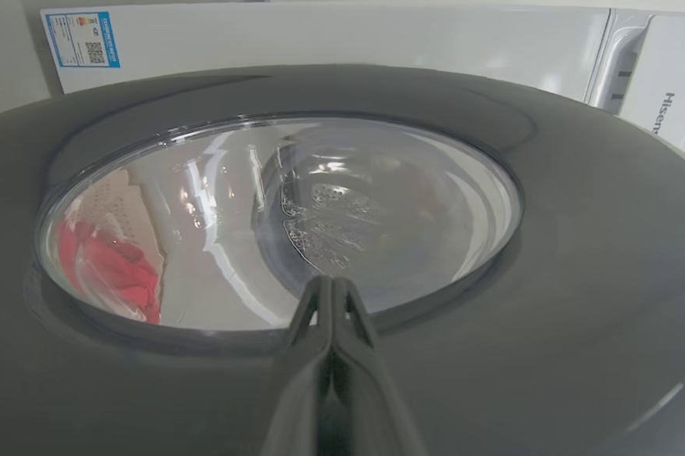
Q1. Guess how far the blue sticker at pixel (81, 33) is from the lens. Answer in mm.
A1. I'd estimate 452 millimeters.

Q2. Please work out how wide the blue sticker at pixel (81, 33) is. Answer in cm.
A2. Approximately 6.2 centimeters.

